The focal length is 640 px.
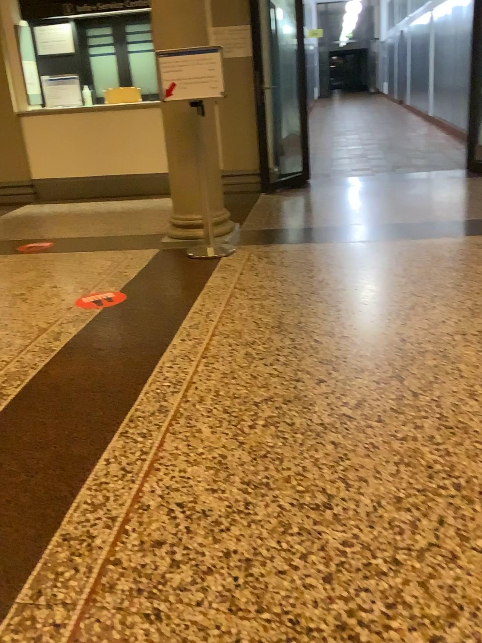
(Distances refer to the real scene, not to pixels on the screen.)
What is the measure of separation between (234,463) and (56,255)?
3.15 m

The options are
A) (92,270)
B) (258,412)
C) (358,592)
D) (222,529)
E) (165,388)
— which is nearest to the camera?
(358,592)

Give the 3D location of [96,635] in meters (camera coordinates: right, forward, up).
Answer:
(-0.33, 1.47, -0.71)

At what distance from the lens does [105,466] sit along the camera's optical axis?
6.89 ft

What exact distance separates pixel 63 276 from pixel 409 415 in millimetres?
2729

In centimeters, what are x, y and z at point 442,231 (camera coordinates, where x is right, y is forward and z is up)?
(144, 451, 64)

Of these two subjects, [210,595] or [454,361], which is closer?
[210,595]

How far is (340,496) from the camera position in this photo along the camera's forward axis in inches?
73.5

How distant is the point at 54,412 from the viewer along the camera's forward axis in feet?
8.11

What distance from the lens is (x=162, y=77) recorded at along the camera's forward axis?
4210 mm

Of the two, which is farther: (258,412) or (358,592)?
(258,412)

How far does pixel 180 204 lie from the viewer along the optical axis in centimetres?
475

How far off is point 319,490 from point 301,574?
1.13 feet

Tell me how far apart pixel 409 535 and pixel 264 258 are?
108 inches

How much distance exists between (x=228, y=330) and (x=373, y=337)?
70 centimetres

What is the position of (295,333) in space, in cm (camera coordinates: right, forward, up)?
(26, 303, -6)

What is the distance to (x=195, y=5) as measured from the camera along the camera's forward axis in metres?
4.34

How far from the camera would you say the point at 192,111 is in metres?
4.37

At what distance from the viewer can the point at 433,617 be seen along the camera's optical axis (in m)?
1.43

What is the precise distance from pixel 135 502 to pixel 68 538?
214 millimetres

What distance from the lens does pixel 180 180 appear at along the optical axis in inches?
182

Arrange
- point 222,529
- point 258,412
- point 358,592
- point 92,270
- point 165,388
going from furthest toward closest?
point 92,270
point 165,388
point 258,412
point 222,529
point 358,592
